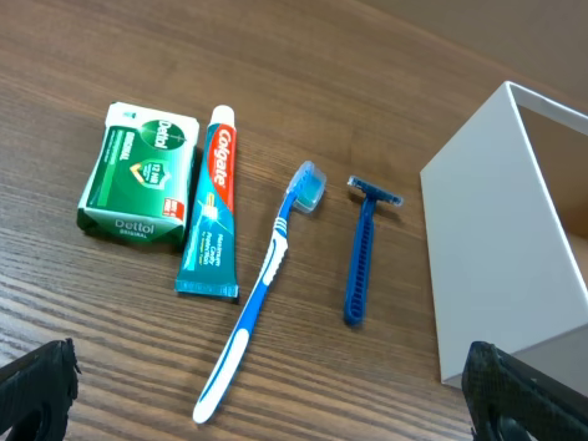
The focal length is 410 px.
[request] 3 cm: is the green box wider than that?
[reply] Yes
